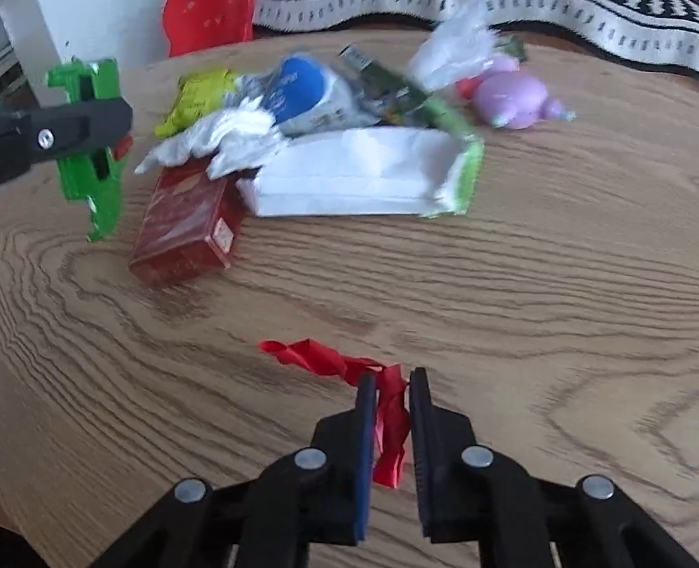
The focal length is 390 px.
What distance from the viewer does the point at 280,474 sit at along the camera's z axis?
0.237ft

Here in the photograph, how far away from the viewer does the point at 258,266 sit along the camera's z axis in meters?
0.194

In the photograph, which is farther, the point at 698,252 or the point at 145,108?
the point at 145,108

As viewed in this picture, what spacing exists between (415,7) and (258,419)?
945 millimetres

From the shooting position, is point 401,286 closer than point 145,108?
Yes

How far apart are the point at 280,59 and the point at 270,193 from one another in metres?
0.270

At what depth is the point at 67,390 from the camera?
16.9cm

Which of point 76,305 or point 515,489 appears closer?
point 515,489

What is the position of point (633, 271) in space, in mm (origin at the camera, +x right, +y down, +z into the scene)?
(141, -7, 156)

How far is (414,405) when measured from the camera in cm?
9.7

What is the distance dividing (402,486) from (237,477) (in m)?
0.064

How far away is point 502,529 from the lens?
5.2 cm

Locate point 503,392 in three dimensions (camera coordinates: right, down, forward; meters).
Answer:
(0.059, 0.042, 0.137)

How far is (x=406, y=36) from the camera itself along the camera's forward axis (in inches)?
14.20

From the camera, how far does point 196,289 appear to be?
0.631 ft

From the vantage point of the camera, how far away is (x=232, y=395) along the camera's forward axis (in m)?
0.155

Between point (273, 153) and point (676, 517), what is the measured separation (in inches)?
9.87
